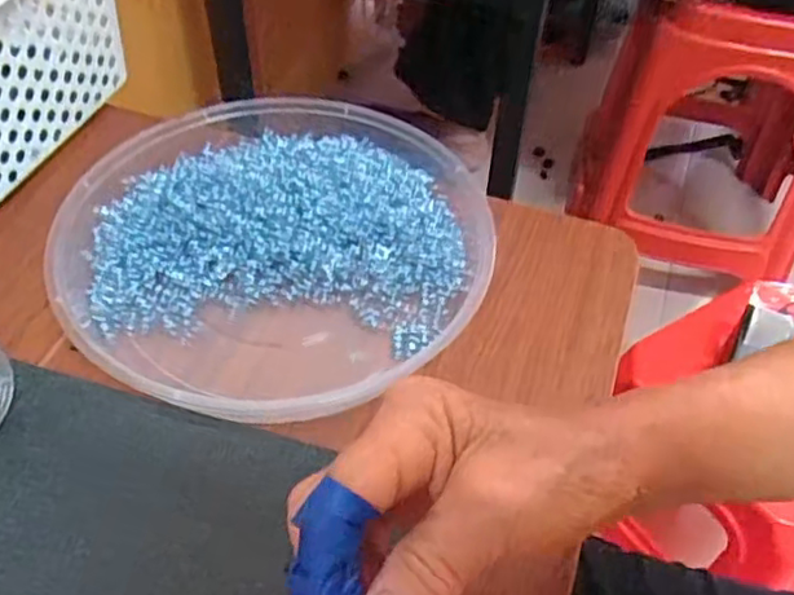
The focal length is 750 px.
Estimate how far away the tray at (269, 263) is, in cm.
43.1
